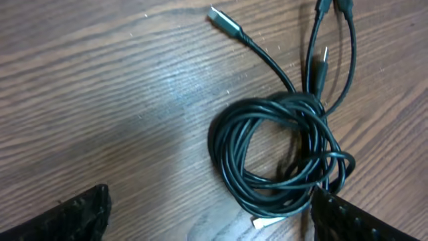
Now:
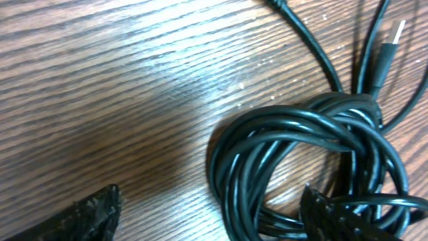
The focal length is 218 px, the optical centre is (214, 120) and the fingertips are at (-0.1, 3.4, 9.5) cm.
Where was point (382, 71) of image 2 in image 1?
[320, 79]
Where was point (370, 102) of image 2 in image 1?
[312, 97]
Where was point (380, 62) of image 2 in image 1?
[317, 73]
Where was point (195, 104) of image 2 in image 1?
[198, 104]
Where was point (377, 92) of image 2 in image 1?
[319, 92]
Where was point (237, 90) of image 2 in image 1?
[225, 94]
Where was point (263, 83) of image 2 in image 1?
[242, 89]
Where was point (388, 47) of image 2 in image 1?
[320, 64]
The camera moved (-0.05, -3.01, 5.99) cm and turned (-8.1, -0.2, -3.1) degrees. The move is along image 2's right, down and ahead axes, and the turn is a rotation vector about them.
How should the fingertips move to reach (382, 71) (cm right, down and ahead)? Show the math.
Same point in image 1: (320, 79)
Lens distortion: small
With the camera's turn undone = (320, 79) rotated by (8.1, 0.2, 3.1) degrees = (328, 52)
Parallax in x = 328 - 382 = -54 px
Pixels from centre = 328 - 214 = 114 px
Depth = (focal length × move right - pixels from centre × move ahead) / parallax = (218 × (-0.05) - 114 × 5.99) / (-54) = (-10.9 - 682.86) / (-54) = -693.76 / (-54) = 12.8 cm
Right of the camera ≈ 10.0 cm
Down from the camera ≈ -3.0 cm
Offset = (right, down, depth) - fingertips = (10.0, -3.0, 12.8) - (-0.1, 3.4, 9.5) = (10.1, -6.4, 3.3) cm
Is that point where the fingertips would close? no
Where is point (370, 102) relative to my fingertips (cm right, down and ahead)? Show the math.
Same point in image 1: (312, 97)
Lens distortion: small
With the camera's turn undone = (312, 97) rotated by (8.1, 0.2, 3.1) degrees = (317, 71)
Parallax in x = 317 - 370 = -53 px
Pixels from centre = 317 - 214 = 103 px
Depth = (focal length × move right - pixels from centre × move ahead) / parallax = (218 × (-0.05) - 103 × 5.99) / (-53) = (-10.9 - 616.97) / (-53) = -627.87 / (-53) = 11.8 cm
Right of the camera ≈ 8.6 cm
Down from the camera ≈ -1.0 cm
Offset = (right, down, depth) - fingertips = (8.6, -1.0, 11.8) - (-0.1, 3.4, 9.5) = (8.7, -4.4, 2.3) cm
Is that point where the fingertips would close? no
